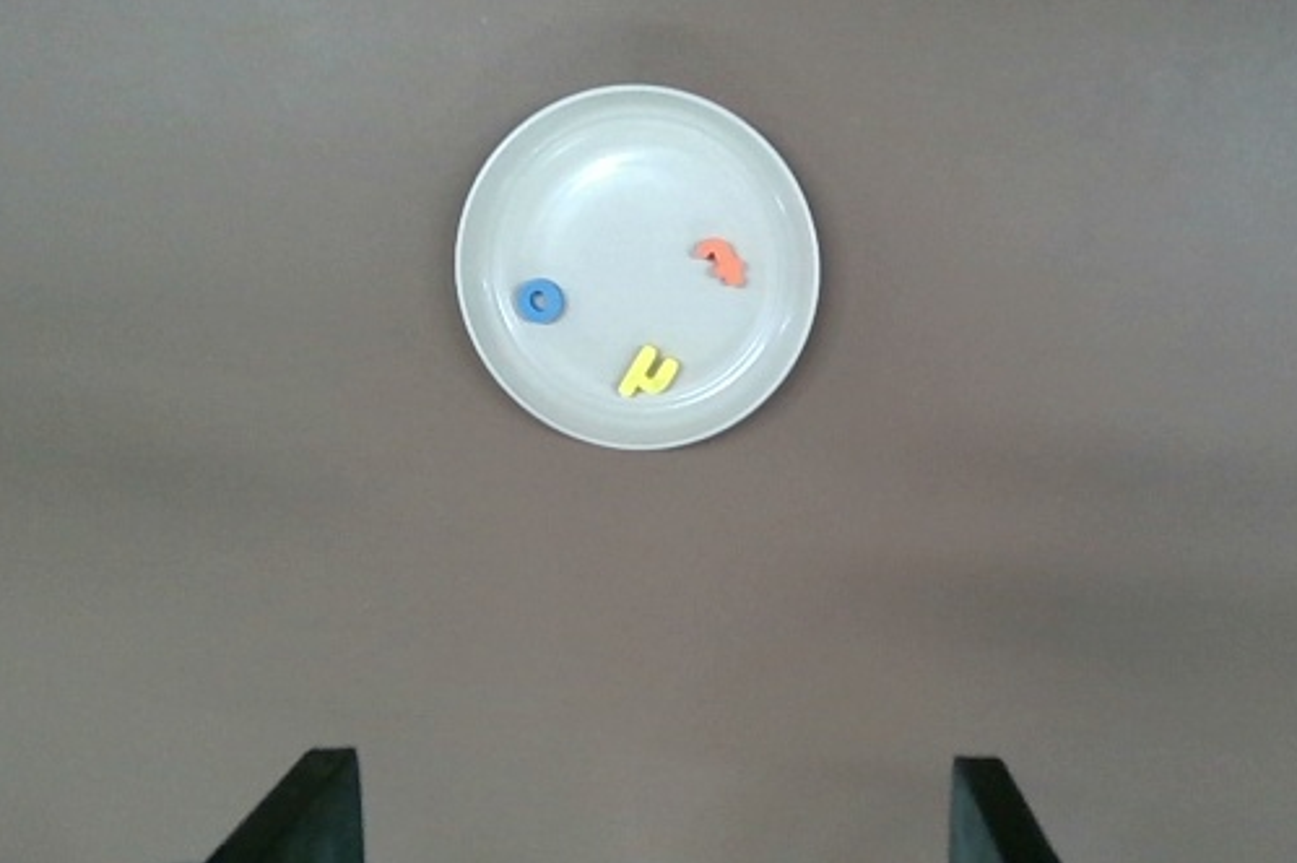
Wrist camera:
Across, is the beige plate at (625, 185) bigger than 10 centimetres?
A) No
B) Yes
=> B
